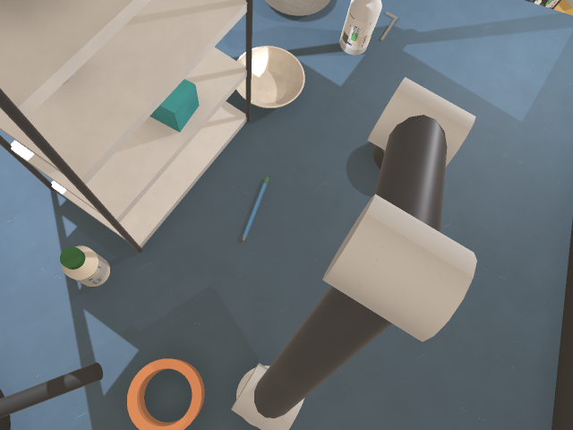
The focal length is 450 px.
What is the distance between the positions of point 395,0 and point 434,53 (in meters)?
0.150

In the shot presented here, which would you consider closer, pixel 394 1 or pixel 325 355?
pixel 325 355

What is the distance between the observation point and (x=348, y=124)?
0.851 m

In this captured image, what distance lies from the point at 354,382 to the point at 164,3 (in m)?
0.604

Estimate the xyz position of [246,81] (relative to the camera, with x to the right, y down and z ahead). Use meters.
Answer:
(-0.064, -0.214, 0.715)

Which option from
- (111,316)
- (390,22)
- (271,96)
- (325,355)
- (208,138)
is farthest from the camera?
(390,22)

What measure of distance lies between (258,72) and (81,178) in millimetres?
490

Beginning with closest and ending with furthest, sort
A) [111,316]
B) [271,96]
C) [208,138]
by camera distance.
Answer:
1. [111,316]
2. [208,138]
3. [271,96]

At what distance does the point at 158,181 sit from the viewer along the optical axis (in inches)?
30.12

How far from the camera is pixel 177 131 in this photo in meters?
0.646

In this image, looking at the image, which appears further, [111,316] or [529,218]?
[529,218]

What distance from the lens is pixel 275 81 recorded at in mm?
863

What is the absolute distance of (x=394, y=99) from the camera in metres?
0.378

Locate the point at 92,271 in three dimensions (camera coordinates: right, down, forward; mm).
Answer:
(-284, 83, 655)

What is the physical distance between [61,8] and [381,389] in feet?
2.133

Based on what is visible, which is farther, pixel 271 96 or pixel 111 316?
pixel 271 96

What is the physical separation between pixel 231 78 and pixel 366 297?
50.9 centimetres

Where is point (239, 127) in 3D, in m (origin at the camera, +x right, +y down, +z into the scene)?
(-0.086, -0.160, 0.818)

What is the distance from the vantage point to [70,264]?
621 mm

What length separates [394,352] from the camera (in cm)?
72.3

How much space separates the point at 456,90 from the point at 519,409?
592 mm

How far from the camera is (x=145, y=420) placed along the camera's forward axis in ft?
2.025

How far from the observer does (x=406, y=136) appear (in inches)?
13.95
